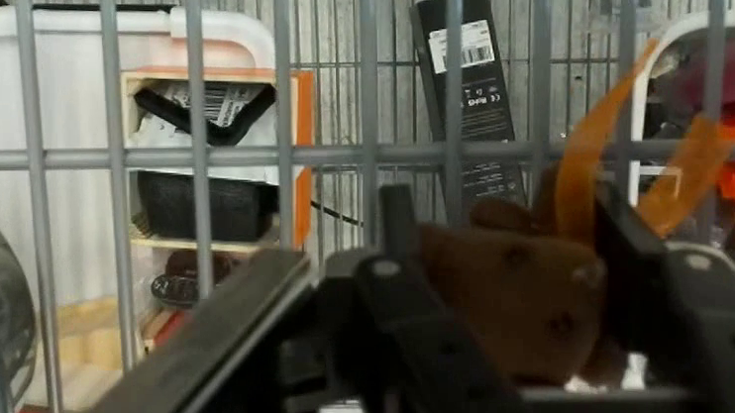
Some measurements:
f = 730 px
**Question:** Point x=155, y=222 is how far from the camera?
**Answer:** About 0.588 m from the camera.

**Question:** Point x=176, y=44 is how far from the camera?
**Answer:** About 0.591 m from the camera.

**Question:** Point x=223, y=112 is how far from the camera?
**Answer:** About 0.584 m from the camera.

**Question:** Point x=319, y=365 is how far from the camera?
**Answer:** About 0.104 m from the camera.

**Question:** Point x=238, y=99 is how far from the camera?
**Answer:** About 0.584 m from the camera.

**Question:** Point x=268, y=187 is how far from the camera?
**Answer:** About 0.620 m from the camera.

